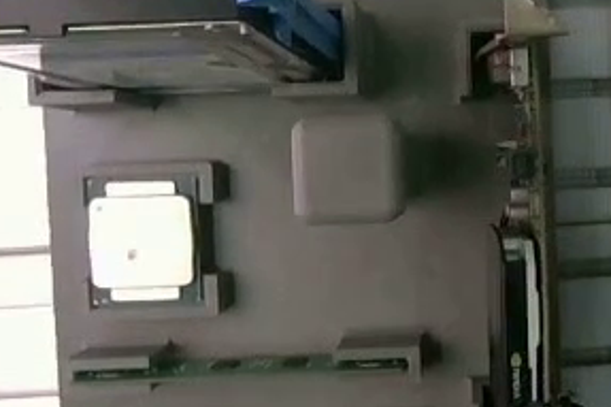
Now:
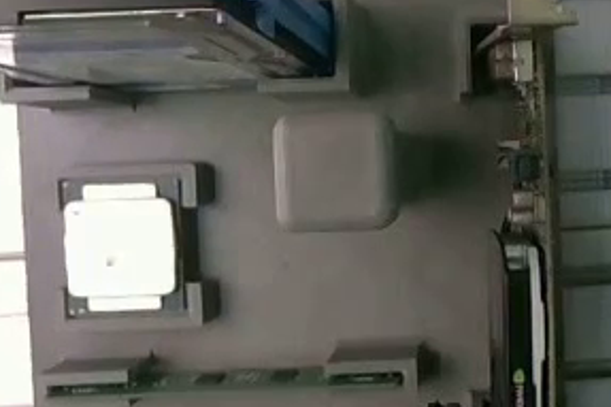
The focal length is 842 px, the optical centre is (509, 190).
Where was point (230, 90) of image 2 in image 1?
[245, 93]
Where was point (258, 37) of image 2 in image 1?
[276, 46]
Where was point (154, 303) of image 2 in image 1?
[172, 294]
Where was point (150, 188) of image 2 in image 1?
[169, 185]
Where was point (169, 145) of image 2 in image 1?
[187, 145]
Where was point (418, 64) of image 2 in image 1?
[421, 69]
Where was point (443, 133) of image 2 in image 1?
[445, 133]
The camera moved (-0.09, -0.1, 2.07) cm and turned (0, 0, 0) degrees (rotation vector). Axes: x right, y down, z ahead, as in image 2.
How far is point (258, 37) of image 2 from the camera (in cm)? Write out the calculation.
Match in image 1: (276, 46)
Lens distortion: small
With the camera's turn undone = (276, 46) rotated by (0, 0, 0) degrees = (276, 46)
Shift in x = 276 − 258 = 18 px
Pixels from centre = 276 − 509 = -233 px
Depth = (focal length × move right − pixels from centre × move ahead) / shift = (842 × (-0.09) − (-233) × 2.07) / 18 = (-75.78 − (-482.31)) / 18 = 406.53 / 18 = 22.6 cm
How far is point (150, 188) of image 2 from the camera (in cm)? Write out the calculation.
Match in image 1: (169, 185)
Lens distortion: small
With the camera's turn undone = (169, 185) rotated by (0, 0, 0) degrees = (169, 185)
Shift in x = 169 − 150 = 19 px
Pixels from centre = 169 − 509 = -340 px
Depth = (focal length × move right − pixels from centre × move ahead) / shift = (842 × (-0.09) − (-340) × 2.07) / 19 = (-75.78 − (-703.8)) / 19 = 628.02 / 19 = 33.1 cm
